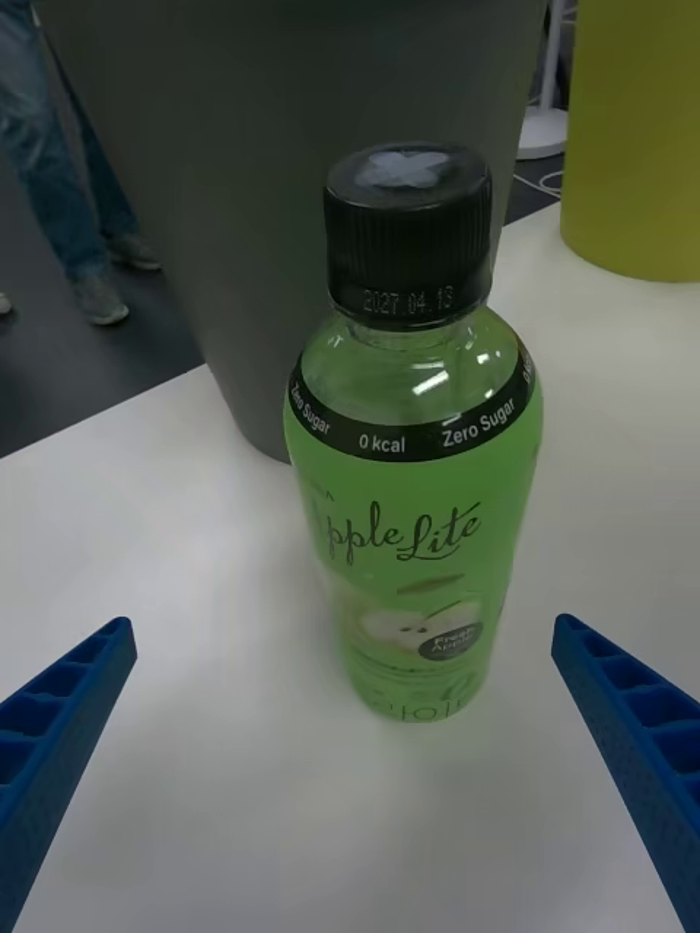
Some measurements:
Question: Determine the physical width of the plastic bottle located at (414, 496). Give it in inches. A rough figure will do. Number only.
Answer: 2

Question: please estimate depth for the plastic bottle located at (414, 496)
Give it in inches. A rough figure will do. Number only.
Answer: 5

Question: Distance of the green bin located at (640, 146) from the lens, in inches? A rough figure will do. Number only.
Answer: 14

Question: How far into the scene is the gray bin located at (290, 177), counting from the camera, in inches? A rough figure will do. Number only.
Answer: 8

